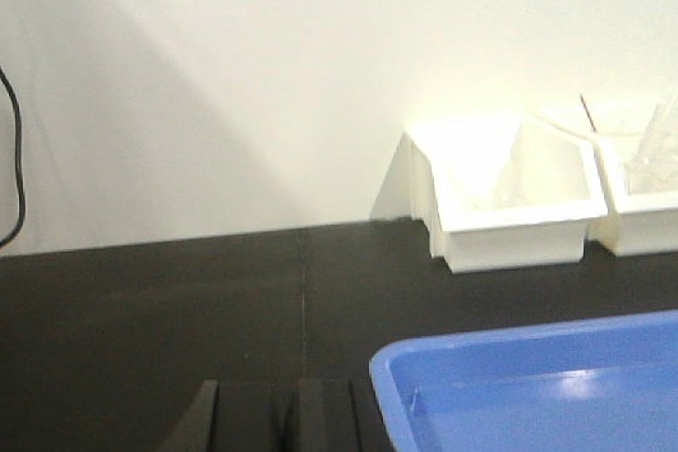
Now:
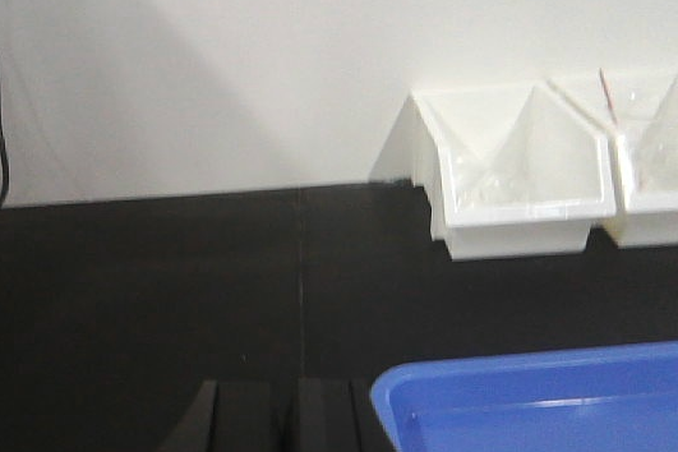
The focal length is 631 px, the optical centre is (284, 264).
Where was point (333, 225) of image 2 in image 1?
[336, 252]
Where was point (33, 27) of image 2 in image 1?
[55, 79]
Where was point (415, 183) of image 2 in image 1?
[414, 217]
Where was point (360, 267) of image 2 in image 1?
[362, 281]
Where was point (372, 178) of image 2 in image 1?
[372, 217]
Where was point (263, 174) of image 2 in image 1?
[268, 214]
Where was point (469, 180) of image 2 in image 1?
[466, 206]
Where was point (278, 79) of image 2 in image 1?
[280, 121]
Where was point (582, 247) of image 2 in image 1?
[579, 255]
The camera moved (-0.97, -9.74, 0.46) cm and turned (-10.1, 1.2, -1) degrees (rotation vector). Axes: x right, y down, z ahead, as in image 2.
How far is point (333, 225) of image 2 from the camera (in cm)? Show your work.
Match in image 1: (336, 252)
Lens distortion: small
Without the rotation = (336, 252) rotated by (10.1, -1.2, 1) degrees = (325, 140)
Disparity in y = 140 − 225 = -85 px
Pixels from centre = 140 − 264 = -124 px
Depth = (focal length × move down − pixels from centre × move ahead) / disparity = (631 × (-9.74) − (-124) × 0.46) / (-85) = (-6145.94 − (-57.04)) / (-85) = -6088.9 / (-85) = 71.6 cm
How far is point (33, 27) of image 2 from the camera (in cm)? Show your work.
Match in image 1: (55, 79)
Lens distortion: small
Without the rotation = (55, 79) rotated by (10.1, -1.2, 1) degrees = (27, -57)
Disparity in y = -57 − 27 = -84 px
Pixels from centre = -57 − 264 = -321 px
Depth = (focal length × move down − pixels from centre × move ahead) / disparity = (631 × (-9.74) − (-321) × 0.46) / (-84) = (-6145.94 − (-147.66)) / (-84) = -5998.28 / (-84) = 71.4 cm
